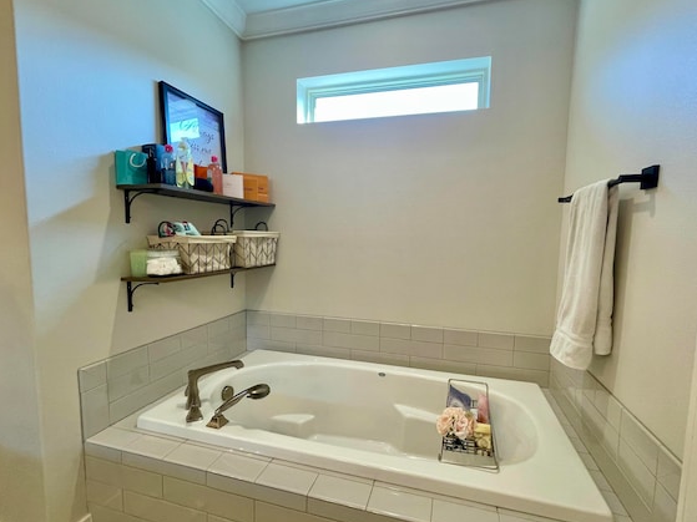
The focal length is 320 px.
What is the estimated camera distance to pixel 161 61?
161cm

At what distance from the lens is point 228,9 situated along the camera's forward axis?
195 centimetres

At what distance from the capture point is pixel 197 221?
6.04 feet

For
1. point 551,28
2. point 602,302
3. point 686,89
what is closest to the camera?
point 686,89

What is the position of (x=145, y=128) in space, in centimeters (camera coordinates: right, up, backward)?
(-91, 59, -152)

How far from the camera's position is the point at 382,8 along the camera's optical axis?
1803 mm

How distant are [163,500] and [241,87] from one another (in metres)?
2.20

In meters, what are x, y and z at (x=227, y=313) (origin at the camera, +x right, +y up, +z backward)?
(-0.75, -0.33, -2.08)

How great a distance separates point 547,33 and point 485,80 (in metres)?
0.34

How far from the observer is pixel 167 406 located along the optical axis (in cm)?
149

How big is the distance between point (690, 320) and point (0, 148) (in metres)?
2.06

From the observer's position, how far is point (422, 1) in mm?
1742

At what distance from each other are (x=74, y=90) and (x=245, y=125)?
3.31ft

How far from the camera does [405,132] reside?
1843 millimetres

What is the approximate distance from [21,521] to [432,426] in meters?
1.71

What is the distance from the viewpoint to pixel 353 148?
6.39 feet

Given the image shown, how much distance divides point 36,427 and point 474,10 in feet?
8.70

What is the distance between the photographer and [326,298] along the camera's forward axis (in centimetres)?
208

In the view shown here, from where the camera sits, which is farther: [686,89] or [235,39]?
[235,39]

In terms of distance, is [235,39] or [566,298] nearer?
[566,298]

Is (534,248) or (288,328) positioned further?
(288,328)

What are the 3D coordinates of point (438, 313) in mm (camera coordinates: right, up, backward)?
(531, -308, -1854)

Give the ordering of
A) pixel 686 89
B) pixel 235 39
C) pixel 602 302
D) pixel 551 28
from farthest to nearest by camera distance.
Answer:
1. pixel 235 39
2. pixel 551 28
3. pixel 602 302
4. pixel 686 89
